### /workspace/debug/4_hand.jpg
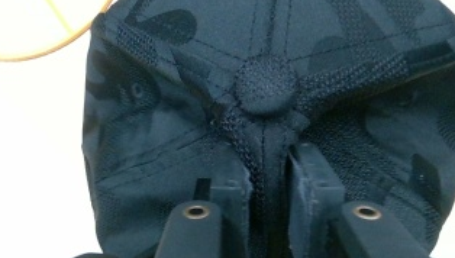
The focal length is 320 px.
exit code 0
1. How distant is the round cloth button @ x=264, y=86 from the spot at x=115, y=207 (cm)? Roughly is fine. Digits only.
7
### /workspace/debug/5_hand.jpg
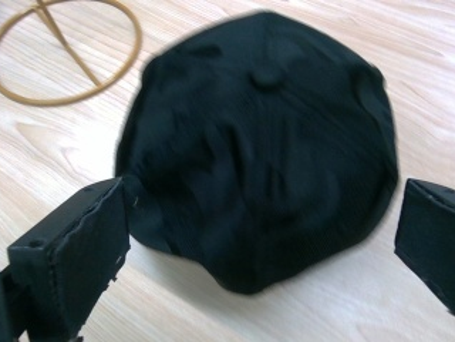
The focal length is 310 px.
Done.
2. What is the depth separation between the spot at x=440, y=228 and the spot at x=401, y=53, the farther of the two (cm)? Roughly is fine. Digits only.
24
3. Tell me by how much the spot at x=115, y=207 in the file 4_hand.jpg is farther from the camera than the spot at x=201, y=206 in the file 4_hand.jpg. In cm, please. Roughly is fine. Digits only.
5
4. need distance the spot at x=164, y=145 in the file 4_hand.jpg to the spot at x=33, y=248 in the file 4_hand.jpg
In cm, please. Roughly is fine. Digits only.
15
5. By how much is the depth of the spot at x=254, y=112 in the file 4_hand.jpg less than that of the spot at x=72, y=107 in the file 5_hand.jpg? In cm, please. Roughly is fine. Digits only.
21
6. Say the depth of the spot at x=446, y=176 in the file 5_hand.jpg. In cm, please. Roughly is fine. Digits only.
26
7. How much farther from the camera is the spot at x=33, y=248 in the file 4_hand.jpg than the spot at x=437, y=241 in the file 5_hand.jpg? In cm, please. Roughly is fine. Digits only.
13
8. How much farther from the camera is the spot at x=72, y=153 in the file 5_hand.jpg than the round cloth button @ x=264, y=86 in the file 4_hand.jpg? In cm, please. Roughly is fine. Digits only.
18
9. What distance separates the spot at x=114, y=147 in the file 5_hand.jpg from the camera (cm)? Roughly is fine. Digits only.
28
